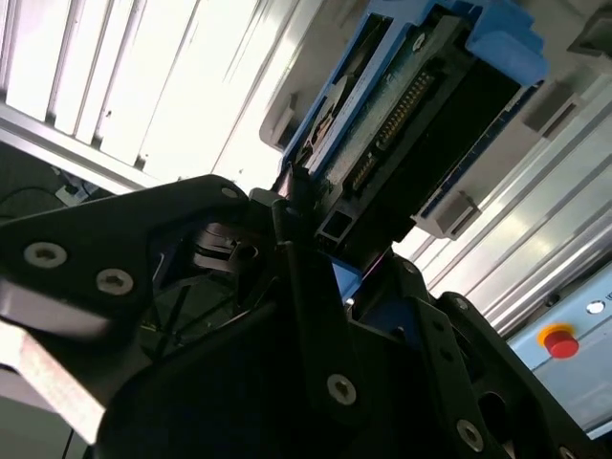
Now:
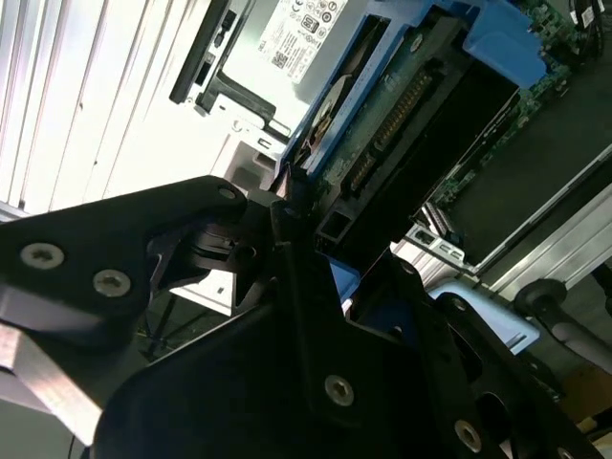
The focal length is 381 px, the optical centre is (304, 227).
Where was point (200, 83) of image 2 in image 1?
out of view
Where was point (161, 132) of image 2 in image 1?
out of view
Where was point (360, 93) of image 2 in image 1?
moved
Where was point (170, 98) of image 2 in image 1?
out of view
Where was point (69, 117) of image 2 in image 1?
out of view
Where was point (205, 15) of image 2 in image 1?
out of view
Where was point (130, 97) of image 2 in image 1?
out of view
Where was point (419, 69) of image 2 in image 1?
on the gripper
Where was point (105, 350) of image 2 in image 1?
on the gripper
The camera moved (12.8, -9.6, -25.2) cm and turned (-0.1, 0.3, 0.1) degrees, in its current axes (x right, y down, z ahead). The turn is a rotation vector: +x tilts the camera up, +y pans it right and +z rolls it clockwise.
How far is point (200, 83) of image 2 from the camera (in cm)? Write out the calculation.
Same point in image 1: out of view, so can't triangulate
Depth ≈ 29.6 cm
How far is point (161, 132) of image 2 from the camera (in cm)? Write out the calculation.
Same point in image 1: out of view, so can't triangulate
Depth ≈ 49.4 cm
